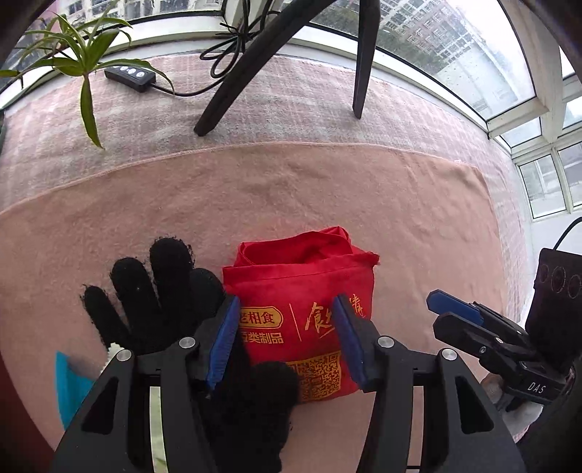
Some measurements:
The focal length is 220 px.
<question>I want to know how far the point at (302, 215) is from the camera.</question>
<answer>about 0.176 m</answer>
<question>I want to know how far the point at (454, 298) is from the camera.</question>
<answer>about 0.147 m</answer>
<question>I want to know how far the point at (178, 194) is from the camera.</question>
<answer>about 0.144 m</answer>
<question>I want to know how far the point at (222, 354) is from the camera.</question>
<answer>about 0.080 m</answer>
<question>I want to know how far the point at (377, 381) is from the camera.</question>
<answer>about 0.061 m</answer>
